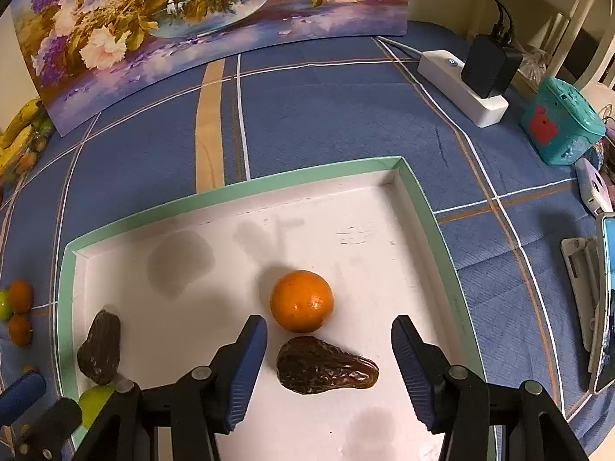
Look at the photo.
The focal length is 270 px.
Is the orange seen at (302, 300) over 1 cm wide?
yes
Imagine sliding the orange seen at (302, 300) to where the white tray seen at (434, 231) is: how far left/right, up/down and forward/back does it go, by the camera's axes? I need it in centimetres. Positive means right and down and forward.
+8, -4, +2
